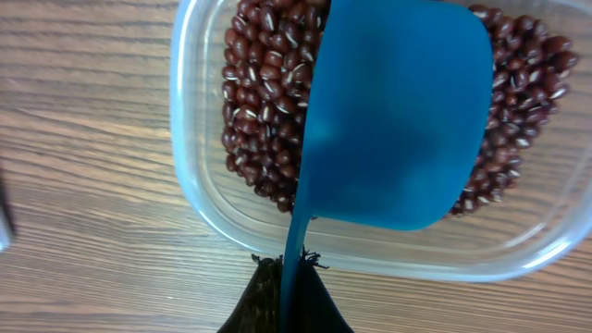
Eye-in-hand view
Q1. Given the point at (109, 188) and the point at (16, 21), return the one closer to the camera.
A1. The point at (16, 21)

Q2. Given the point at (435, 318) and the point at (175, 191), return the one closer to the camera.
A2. The point at (175, 191)

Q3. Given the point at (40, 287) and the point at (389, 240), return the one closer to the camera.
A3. The point at (389, 240)

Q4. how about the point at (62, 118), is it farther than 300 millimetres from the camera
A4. No

